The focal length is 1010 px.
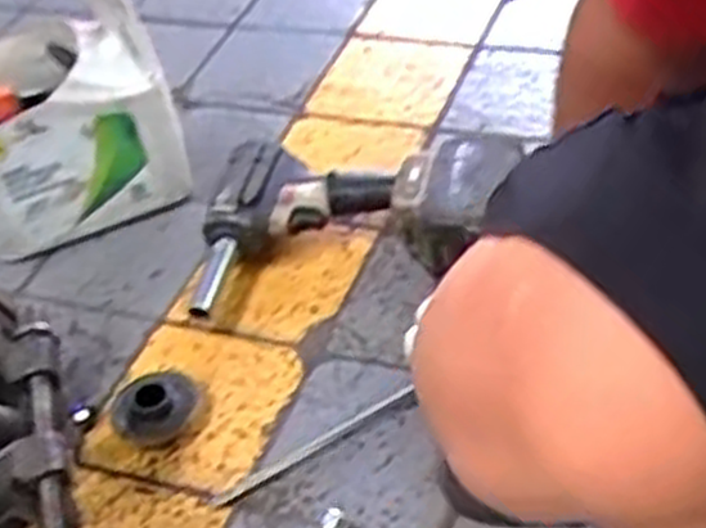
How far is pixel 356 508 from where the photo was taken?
2.359 ft

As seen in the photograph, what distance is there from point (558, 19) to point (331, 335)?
1.679ft

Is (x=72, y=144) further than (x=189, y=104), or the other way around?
(x=189, y=104)

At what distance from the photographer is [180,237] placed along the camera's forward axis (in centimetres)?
96.7

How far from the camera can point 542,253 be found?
0.996 feet

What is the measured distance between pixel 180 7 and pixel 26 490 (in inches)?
31.37

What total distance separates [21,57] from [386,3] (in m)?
0.424

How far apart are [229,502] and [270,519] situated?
37mm

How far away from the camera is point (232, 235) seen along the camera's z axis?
872mm

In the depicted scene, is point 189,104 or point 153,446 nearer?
point 153,446

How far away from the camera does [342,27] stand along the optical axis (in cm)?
118.0

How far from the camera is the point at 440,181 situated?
845 mm

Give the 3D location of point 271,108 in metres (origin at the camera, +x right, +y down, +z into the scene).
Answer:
(-0.084, -0.163, 1.084)

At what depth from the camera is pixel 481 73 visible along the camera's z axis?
1.079m

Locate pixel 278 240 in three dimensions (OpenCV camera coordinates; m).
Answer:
(-0.065, -0.020, 0.898)

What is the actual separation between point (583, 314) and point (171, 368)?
0.601m

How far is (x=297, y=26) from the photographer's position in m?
1.206

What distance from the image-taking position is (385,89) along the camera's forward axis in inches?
42.23

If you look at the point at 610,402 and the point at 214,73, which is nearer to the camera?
the point at 610,402

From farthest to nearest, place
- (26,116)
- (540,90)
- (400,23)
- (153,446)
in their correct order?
(400,23)
(540,90)
(26,116)
(153,446)

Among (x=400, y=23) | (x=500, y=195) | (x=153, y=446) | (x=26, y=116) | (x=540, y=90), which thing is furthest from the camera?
(x=400, y=23)

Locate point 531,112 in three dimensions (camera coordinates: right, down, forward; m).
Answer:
(0.181, -0.153, 1.028)

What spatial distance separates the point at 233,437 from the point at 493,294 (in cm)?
51.2
